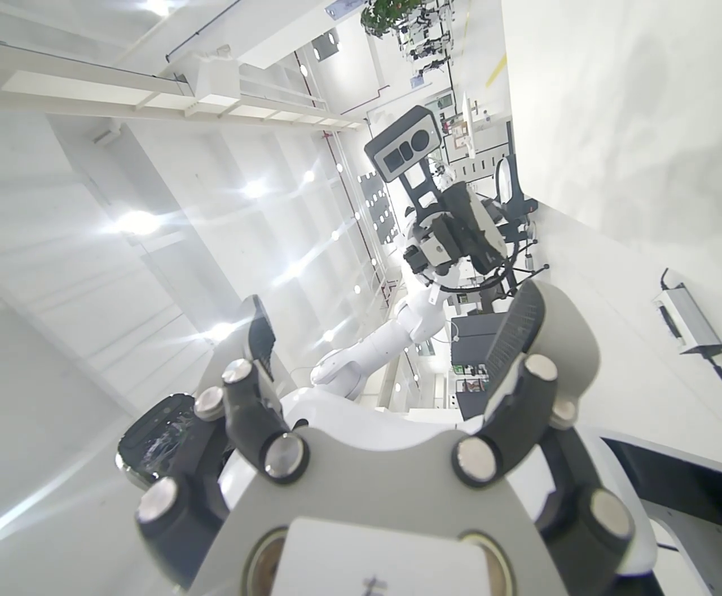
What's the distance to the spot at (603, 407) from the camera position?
1.911 meters.

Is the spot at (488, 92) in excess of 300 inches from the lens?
Nope.

